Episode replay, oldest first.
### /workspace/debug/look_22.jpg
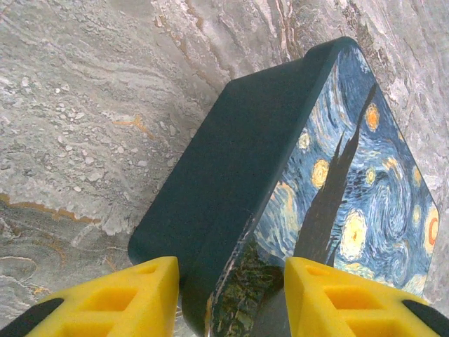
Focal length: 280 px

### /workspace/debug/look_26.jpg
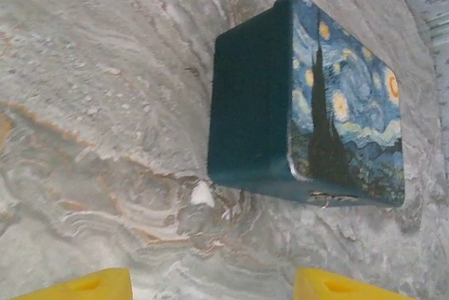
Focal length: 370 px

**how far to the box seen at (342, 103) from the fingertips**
20.7 cm

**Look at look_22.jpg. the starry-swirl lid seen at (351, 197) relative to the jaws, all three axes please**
Right by 5.2 cm, up by 0.9 cm, forward by 3.3 cm

